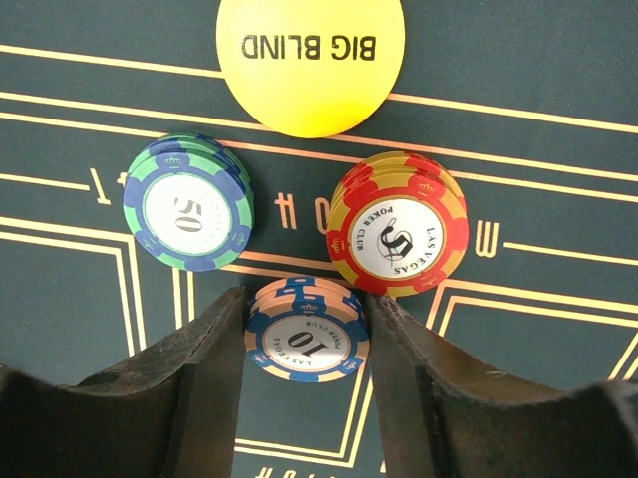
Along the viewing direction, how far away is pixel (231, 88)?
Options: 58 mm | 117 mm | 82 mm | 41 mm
117 mm
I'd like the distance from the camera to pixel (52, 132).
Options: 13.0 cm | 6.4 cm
13.0 cm
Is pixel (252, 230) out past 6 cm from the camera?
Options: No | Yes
Yes
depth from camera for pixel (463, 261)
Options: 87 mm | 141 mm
141 mm
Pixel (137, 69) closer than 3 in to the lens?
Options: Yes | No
No
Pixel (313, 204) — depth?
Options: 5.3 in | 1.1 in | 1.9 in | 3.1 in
5.3 in
